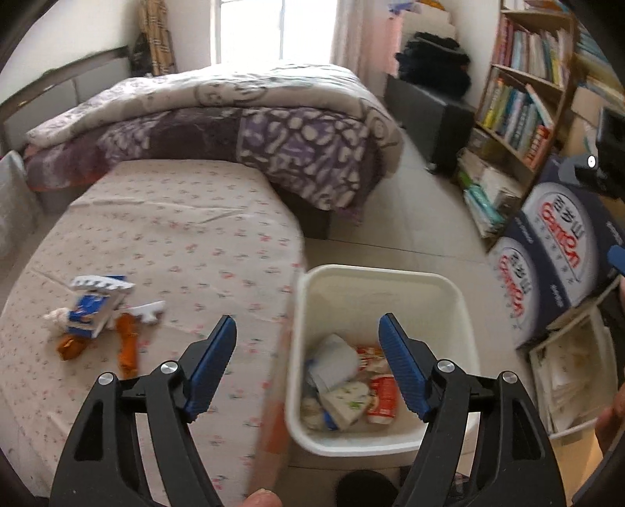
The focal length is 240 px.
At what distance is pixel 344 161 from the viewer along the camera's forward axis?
1.516ft

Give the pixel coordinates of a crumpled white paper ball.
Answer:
(336,361)

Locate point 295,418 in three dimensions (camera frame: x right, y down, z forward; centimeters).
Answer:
(-1.1, 14.8, 18.8)

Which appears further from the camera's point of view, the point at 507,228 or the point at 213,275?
the point at 507,228

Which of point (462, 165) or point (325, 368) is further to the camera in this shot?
point (462, 165)

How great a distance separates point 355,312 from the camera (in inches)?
14.58

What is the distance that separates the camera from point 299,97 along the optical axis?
46.1 cm

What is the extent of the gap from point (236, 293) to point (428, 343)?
0.306 m

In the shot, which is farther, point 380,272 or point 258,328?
point 380,272

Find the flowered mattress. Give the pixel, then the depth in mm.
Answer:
(176, 234), 327 mm

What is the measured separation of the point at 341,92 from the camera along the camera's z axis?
460mm

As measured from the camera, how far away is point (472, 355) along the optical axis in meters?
0.230

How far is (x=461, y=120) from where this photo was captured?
0.786 metres

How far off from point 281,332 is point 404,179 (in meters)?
0.978

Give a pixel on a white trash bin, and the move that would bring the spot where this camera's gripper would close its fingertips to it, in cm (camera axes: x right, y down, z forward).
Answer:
(465,324), offset (20.6, 5.1, 12.8)

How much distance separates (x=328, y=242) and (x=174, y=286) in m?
0.493

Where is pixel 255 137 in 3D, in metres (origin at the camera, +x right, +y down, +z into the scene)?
(-0.113, -0.261, 0.464)

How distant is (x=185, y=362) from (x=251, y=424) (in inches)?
6.19

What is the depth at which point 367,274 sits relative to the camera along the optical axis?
0.308m

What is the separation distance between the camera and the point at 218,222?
0.345 meters
